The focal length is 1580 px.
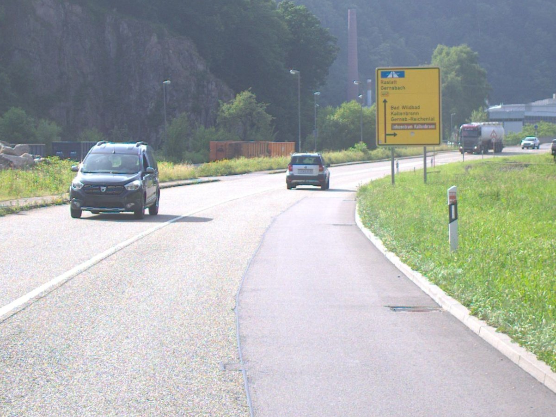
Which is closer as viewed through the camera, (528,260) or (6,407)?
(6,407)

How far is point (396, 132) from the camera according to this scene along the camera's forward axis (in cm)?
6079

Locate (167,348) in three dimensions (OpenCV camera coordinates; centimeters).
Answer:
(-90, 114, 1297)

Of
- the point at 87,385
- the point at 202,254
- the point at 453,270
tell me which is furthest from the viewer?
the point at 202,254

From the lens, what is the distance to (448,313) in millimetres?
16351

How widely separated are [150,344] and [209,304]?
3.56 m

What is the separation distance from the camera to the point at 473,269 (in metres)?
18.6

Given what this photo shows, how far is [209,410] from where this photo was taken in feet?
32.2

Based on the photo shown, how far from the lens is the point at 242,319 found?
1542cm

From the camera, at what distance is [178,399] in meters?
10.3

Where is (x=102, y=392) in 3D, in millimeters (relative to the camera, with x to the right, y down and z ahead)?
(-1173, 1224, 10577)

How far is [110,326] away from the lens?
575 inches

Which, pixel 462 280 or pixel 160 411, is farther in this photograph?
pixel 462 280

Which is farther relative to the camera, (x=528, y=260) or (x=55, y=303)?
(x=528, y=260)

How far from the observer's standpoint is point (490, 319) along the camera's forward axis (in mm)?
14367

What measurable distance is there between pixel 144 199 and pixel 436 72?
82.3 feet

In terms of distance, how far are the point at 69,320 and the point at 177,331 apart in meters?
1.21

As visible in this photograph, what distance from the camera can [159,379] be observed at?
11.2 m

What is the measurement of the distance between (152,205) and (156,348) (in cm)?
2491

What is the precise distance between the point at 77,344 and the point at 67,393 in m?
2.73

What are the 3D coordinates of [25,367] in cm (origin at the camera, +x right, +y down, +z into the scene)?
(-185, 116, 1158)

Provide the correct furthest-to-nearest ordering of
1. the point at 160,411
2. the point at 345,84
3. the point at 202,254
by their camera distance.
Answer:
1. the point at 345,84
2. the point at 202,254
3. the point at 160,411

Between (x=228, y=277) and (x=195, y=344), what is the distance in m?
7.34
